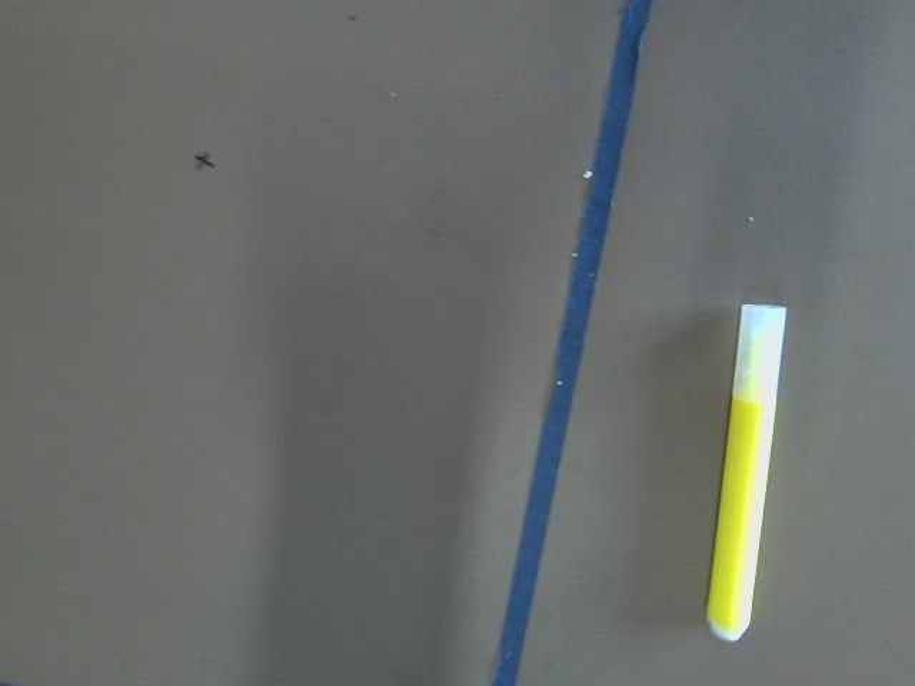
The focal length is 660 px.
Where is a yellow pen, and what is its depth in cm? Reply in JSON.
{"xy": [744, 473], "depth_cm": 25.6}
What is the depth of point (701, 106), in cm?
24.7
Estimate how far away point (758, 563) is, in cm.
26.6
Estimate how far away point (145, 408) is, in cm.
29.5
